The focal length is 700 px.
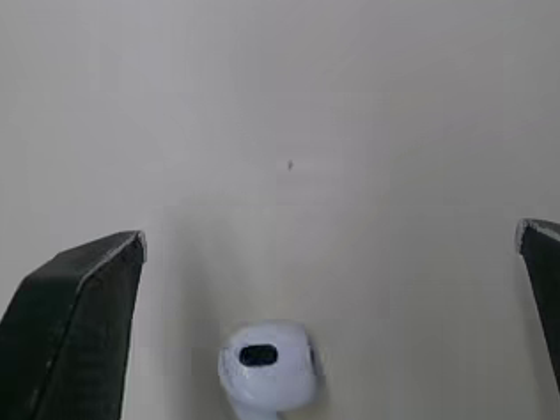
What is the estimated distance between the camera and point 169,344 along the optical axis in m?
0.121

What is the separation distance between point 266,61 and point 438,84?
29 mm

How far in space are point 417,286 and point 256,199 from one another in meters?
0.031

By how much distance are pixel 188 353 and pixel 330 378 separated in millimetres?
25

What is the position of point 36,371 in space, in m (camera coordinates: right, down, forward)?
(-0.023, 0.015, 0.066)

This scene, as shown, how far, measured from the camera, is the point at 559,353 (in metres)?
0.091

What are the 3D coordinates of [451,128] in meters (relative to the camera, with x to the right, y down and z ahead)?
(0.029, -0.014, 0.116)

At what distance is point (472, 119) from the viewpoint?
0.378ft

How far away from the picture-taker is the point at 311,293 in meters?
0.120

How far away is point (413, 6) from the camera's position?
4.53 inches

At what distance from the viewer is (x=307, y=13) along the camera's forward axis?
117 mm

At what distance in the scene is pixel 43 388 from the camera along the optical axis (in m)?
0.065

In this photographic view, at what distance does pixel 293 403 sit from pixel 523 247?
0.046 metres

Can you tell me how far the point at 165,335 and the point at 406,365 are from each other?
0.042 meters

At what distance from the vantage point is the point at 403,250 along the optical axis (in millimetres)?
118

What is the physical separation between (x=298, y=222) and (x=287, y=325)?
18 millimetres

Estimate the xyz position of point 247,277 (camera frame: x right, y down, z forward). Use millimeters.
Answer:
(-6, 12, 120)

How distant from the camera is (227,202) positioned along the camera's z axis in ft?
0.394
